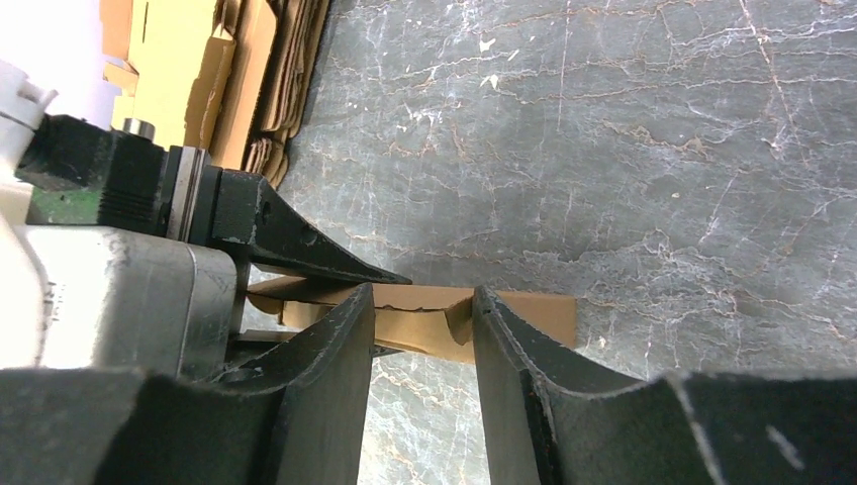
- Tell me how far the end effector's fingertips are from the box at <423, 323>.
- Looks like 1.7 cm.
